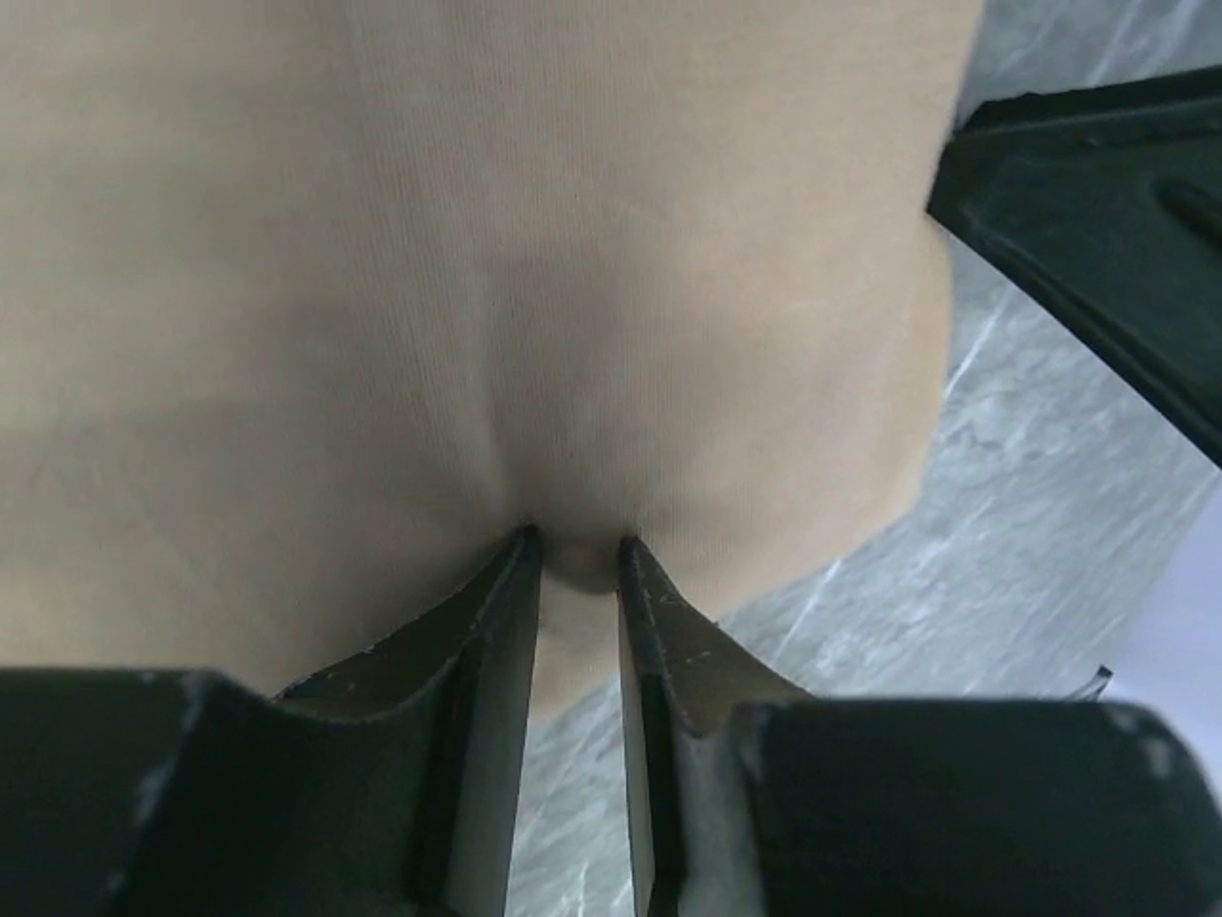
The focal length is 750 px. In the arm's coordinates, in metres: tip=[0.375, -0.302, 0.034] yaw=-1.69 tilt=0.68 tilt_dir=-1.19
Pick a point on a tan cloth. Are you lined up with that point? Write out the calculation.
Tan cloth: pixel (379, 285)
Where the gripper would land if it went straight down: (578, 552)
Error right in the picture ~ -0.031 m
Error up in the picture ~ 0.062 m
Picture right, in the arm's axes = (cos(yaw), sin(yaw)) = (cos(-1.69), sin(-1.69)) = (-0.119, -0.993)
Picture up, in the arm's axes = (-sin(yaw), cos(yaw)) = (0.993, -0.119)
Move = error right * picture right + error up * picture up = -0.031 * (-0.119, -0.993) + 0.062 * (0.993, -0.119) = (0.065, 0.023) m
Target = tip + move = (0.375, -0.302) + (0.065, 0.023) = (0.440, -0.279) m
Length of the move = sqrt(0.065**2 + 0.023**2) = 0.069 m
Lined up (within 0.02 m)? 0.069 >= 0.02, so no
